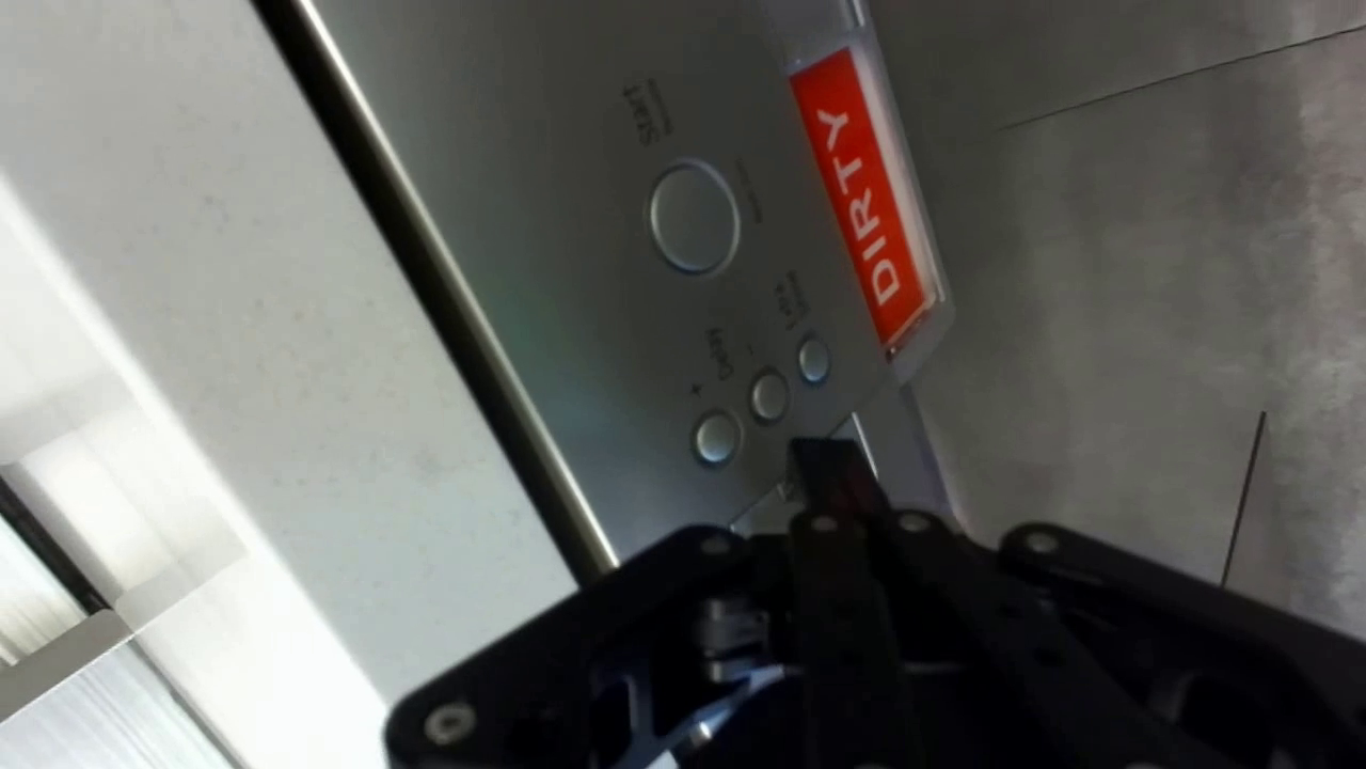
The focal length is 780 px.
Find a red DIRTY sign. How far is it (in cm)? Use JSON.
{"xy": [863, 192], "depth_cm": 21.0}
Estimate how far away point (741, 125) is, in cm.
16.3
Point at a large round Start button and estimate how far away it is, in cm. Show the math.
Location: (694, 217)
Edges: (695, 163), (695, 275)
Size in pixels = 275 - 163 = 112 px
Real size ≈ 2.2 cm
Distance = focal length * real size / size in pixels = 780 * 2.2 / 112 = 15.3 cm
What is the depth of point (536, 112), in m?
0.134
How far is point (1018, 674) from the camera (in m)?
0.086
